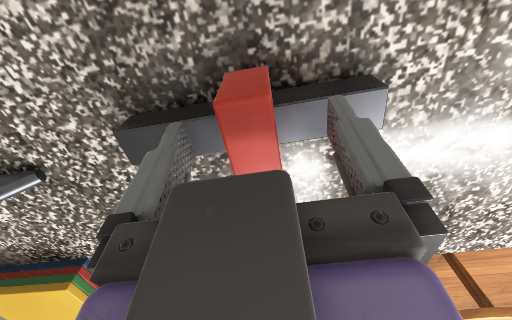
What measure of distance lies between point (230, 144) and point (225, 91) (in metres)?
0.03

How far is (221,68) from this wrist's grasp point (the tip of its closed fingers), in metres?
0.07

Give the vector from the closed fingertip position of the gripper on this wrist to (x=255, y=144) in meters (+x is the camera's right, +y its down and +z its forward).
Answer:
(0.000, 0.014, -0.030)

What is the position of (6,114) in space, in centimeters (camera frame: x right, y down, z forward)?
(-23.6, -4.3, 21.7)

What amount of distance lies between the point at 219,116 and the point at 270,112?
0.03 metres

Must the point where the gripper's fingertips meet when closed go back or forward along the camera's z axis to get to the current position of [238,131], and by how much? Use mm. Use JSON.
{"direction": "back", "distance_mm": 35}

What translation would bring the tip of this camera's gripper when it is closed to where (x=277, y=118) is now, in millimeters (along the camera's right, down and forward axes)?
(17, -10, 23)

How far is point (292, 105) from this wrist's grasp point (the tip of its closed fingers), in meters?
0.04

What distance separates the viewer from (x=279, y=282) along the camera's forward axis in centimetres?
3.7

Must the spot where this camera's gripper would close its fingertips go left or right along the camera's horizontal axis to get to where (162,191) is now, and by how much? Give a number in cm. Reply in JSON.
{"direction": "left", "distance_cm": 4.6}

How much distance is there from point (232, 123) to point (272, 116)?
2.1 cm

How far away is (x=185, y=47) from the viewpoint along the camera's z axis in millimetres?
182

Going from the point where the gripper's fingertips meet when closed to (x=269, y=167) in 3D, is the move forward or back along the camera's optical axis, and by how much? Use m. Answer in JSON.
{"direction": "back", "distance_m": 0.021}

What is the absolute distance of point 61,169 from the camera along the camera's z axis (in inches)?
10.01

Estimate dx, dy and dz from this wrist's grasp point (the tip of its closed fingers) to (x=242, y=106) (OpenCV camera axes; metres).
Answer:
(-0.007, -0.004, -0.043)

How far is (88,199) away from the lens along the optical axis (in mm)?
281

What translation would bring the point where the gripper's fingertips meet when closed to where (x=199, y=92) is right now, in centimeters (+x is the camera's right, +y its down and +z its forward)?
(-5.0, -3.7, 4.6)

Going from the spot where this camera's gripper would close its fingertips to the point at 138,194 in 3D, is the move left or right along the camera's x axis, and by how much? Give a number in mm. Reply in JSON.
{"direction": "left", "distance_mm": 54}

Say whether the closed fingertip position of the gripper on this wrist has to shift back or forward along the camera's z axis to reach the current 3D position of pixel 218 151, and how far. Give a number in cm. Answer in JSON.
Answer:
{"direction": "forward", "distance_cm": 4.2}

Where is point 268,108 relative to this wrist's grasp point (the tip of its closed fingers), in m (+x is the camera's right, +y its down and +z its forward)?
(0.006, -0.003, -0.043)
